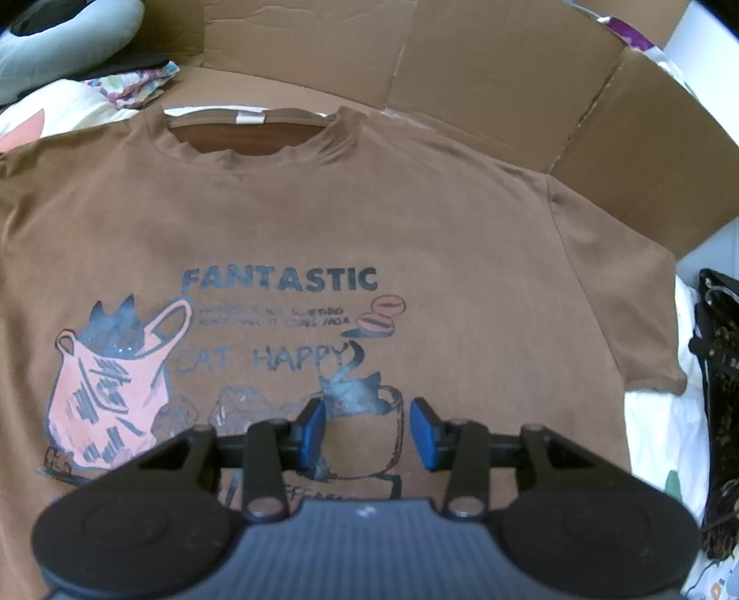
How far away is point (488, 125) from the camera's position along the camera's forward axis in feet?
1.043

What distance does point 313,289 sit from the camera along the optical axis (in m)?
0.188

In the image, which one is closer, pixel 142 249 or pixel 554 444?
pixel 554 444

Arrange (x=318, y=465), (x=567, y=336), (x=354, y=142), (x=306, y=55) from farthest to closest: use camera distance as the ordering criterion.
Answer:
1. (x=306, y=55)
2. (x=354, y=142)
3. (x=567, y=336)
4. (x=318, y=465)

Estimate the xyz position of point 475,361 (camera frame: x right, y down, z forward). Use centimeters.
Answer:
(6.3, 2.6, 18.9)

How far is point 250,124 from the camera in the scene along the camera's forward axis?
0.789ft

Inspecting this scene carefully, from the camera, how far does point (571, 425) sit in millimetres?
181

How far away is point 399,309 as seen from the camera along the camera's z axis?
194 mm

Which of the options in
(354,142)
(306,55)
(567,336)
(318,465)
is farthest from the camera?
(306,55)

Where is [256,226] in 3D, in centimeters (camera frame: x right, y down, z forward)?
(-6.9, -5.6, 19.5)

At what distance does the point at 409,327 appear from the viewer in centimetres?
19.1

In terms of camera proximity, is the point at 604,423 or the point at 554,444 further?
the point at 604,423

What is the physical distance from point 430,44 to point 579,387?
355mm

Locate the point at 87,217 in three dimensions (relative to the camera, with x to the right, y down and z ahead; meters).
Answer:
(-0.201, -0.072, 0.170)

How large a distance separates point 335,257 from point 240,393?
0.097 meters

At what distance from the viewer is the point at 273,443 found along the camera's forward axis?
0.085 metres

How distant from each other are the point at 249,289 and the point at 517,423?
0.172m

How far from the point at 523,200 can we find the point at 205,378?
293 millimetres

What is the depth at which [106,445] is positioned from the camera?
12.3 cm

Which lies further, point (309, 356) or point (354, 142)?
point (354, 142)

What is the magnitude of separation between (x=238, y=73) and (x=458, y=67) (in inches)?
11.78

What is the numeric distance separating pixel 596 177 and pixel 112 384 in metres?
0.479

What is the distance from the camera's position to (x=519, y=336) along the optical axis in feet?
0.667
